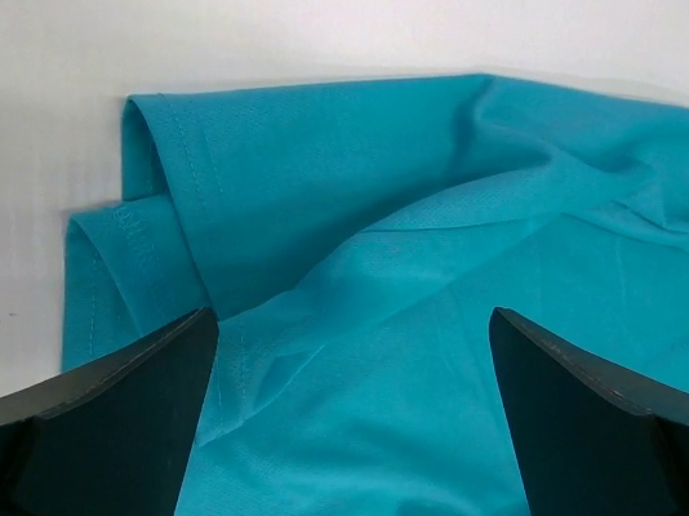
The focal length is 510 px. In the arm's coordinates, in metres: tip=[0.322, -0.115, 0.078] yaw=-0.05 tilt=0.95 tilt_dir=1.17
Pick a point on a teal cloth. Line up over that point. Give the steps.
Teal cloth: at (355, 222)
Where the gripper would land: (287, 302)
Gap right in the image ~ 0.032 m
Gap up in the image ~ 0.034 m
Image right, in the arm's axes = (cos(yaw), sin(yaw)) = (cos(-0.05), sin(-0.05)) = (0.999, -0.050)
Image up, in the arm's axes = (-sin(yaw), cos(yaw)) = (0.050, 0.999)
Move = gap right * image right + gap up * image up = 0.032 * (0.999, -0.050) + 0.034 * (0.050, 0.999) = (0.034, 0.032) m
New position = tip + move = (0.322, -0.115) + (0.034, 0.032) = (0.356, -0.083) m
Length of the move = sqrt(0.034**2 + 0.032**2) = 0.047 m
Already lined up (within 0.02 m)? 0.047 >= 0.02, so no
